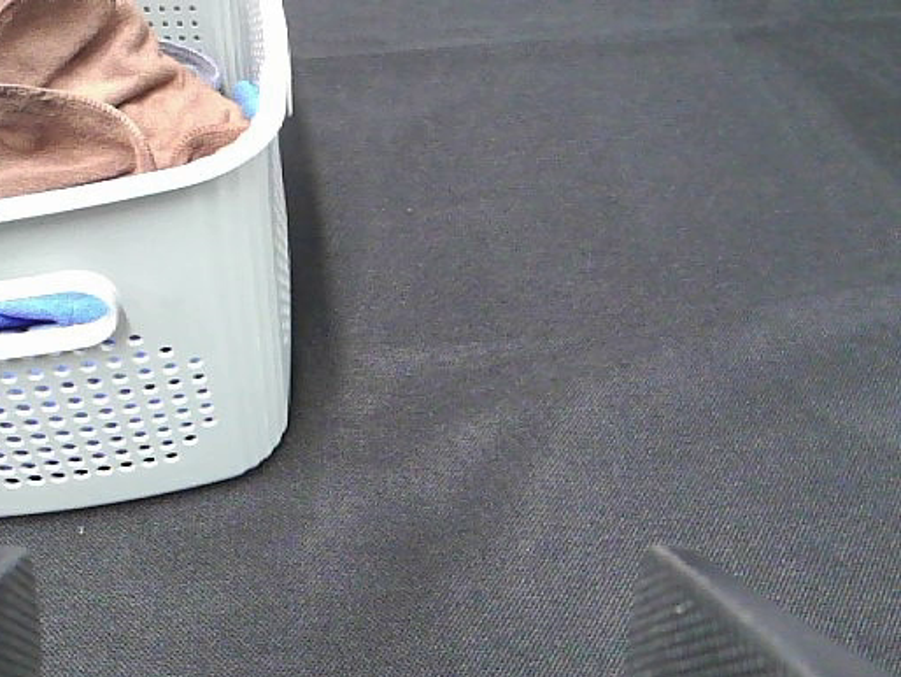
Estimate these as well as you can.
Suppose I mirror this picture across its vertical axis. Would the brown towel at (81,123) then appear on the right or left?
=> right
Is the grey perforated basket at (170,404) closer to the image's left edge than to its right edge?
=> yes
A puck slides from the brown towel at (81,123) horizontally toward the right border of the image. Will it go over the image's central vertical line?
=> yes
